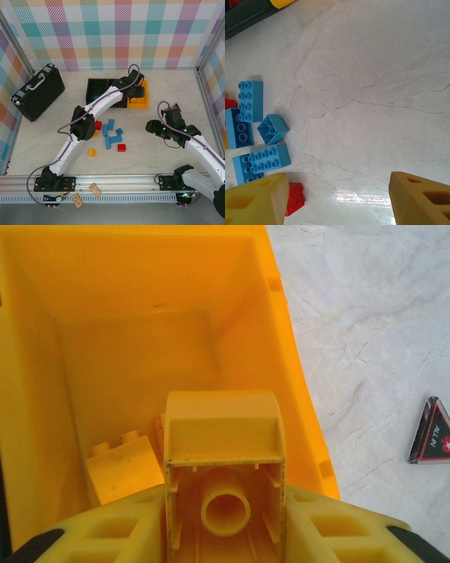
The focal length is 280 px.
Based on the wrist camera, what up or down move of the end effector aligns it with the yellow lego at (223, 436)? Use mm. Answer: Up: 30 millimeters.
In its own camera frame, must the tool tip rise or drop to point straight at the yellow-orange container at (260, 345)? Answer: Up.
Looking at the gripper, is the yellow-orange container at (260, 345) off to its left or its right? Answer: Right.
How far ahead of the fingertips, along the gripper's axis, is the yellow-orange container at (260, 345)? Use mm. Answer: ~74 millimeters.
